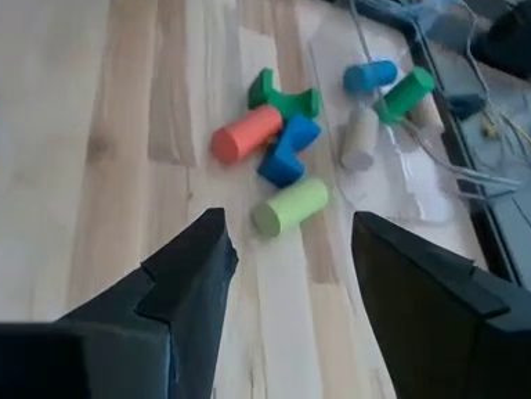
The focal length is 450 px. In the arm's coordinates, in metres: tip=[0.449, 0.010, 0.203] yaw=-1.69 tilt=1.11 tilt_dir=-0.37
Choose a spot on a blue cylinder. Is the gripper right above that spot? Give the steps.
Blue cylinder: pixel (367, 75)
Going straight down, the gripper lands at: (111, 388)
Error right in the picture ≈ 0.198 m
Error up in the picture ≈ 0.315 m
Picture right, in the arm's axes = (cos(yaw), sin(yaw)) = (cos(-1.69), sin(-1.69)) = (-0.119, -0.993)
Picture up, in the arm's axes = (-sin(yaw), cos(yaw)) = (0.993, -0.119)
Move = error right × picture right + error up × picture up = 0.198 × (-0.119, -0.993) + 0.315 × (0.993, -0.119) = (0.289, -0.234) m
New position = tip + move = (0.449, 0.010) + (0.289, -0.234) = (0.738, -0.224) m
Distance to move = √(0.289² + (-0.234)²) = 0.372 m
Lined up (within 0.02 m)? 0.372 ≥ 0.02, so no
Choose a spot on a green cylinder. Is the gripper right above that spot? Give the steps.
Green cylinder: pixel (303, 198)
Going straight down, the gripper lands at: (111, 388)
Error right in the picture ≈ 0.116 m
Error up in the picture ≈ 0.142 m
Picture right, in the arm's axes = (cos(yaw), sin(yaw)) = (cos(-1.69), sin(-1.69)) = (-0.119, -0.993)
Picture up, in the arm's axes = (-sin(yaw), cos(yaw)) = (0.993, -0.119)
Move = error right × picture right + error up × picture up = 0.116 × (-0.119, -0.993) + 0.142 × (0.993, -0.119) = (0.127, -0.132) m
New position = tip + move = (0.449, 0.010) + (0.127, -0.132) = (0.576, -0.122) m
Distance to move = √(0.127² + (-0.132)²) = 0.183 m
Lined up (within 0.02 m)? 0.183 ≥ 0.02, so no
